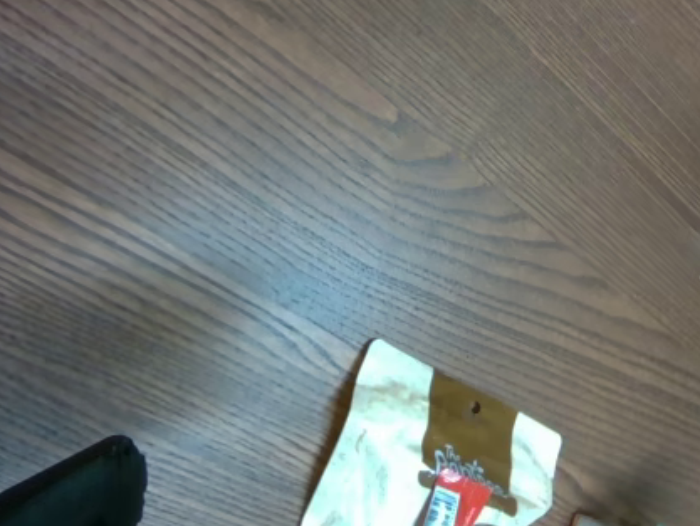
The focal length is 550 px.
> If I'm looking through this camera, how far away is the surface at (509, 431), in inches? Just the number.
12.5
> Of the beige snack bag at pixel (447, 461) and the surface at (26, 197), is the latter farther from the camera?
Nope
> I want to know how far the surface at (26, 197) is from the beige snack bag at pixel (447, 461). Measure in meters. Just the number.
0.225
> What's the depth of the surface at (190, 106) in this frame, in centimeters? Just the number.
25.9
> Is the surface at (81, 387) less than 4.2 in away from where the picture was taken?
Nope
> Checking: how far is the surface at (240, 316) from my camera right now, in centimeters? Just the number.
26.7
